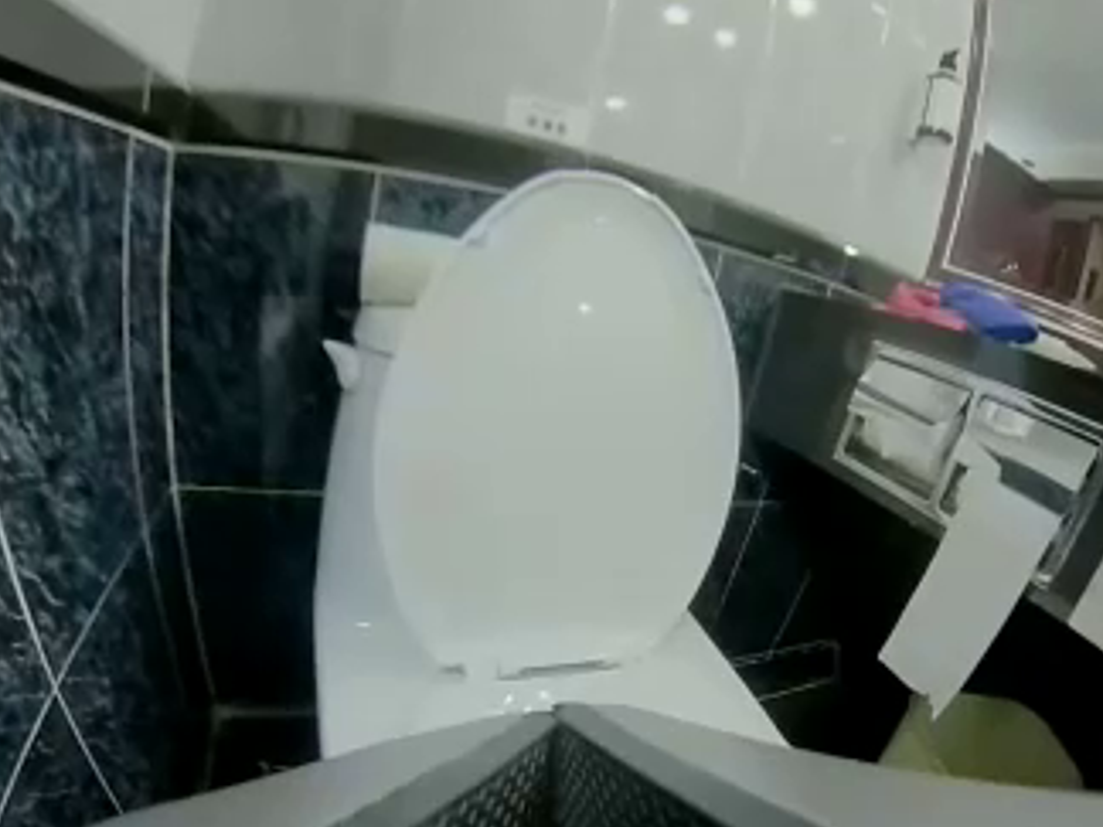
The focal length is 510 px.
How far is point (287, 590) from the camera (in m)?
0.686
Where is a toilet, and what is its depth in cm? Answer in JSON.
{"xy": [539, 427], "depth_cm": 43.7}
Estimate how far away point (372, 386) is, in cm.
45.4
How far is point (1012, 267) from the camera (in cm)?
74.7
